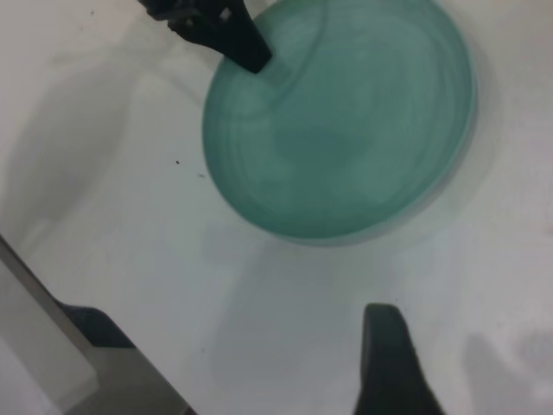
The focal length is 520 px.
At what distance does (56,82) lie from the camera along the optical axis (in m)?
0.515

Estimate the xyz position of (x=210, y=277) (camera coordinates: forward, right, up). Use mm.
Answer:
(393, -46, -49)

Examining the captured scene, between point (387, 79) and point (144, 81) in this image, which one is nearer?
point (387, 79)

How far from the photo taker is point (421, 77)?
0.357 meters

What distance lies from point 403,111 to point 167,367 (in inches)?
9.80

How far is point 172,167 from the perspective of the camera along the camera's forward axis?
43.4 centimetres

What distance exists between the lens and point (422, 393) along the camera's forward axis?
0.289 feet

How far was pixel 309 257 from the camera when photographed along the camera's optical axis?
0.364 m

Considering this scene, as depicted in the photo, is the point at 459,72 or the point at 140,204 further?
the point at 140,204

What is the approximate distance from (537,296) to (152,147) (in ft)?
1.012

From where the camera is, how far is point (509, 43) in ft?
1.134

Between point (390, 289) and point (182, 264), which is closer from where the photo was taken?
point (390, 289)

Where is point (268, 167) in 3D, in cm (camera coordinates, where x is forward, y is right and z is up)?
(38.7, -0.3, 3.3)

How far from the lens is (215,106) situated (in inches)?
16.08

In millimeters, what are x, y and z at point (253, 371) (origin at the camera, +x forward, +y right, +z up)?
(360, -12, -109)

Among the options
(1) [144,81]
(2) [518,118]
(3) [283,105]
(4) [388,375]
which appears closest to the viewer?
(4) [388,375]

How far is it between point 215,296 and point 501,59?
0.254m

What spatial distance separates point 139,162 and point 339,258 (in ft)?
0.649

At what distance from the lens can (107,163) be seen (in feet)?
1.523

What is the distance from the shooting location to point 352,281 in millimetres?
347

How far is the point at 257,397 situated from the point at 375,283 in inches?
4.33

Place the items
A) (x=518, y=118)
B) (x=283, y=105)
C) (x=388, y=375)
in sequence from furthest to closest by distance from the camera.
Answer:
(x=283, y=105), (x=518, y=118), (x=388, y=375)

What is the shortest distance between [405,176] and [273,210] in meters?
0.094
